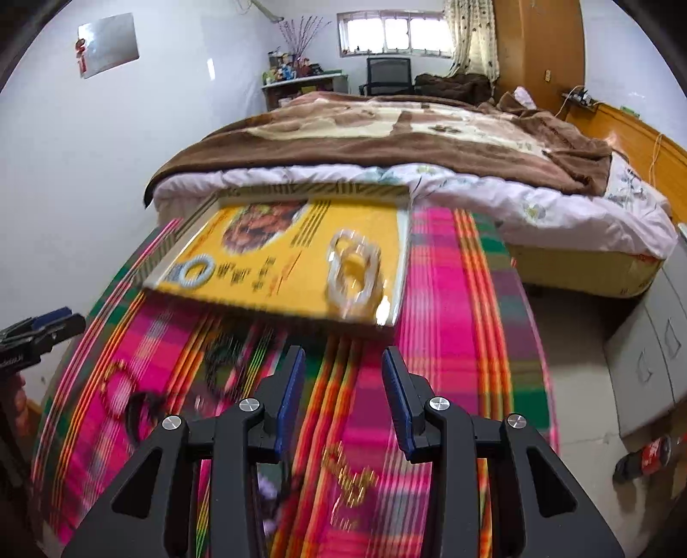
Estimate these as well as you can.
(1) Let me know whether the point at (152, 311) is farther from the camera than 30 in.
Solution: No.
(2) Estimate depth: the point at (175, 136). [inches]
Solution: 49.3 in.
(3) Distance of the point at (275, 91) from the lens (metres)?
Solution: 2.026 m.
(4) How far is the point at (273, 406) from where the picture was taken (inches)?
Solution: 3.0 in.
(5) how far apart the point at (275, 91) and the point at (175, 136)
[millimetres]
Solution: 1310 mm.
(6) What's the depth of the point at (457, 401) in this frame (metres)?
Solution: 0.174 m.
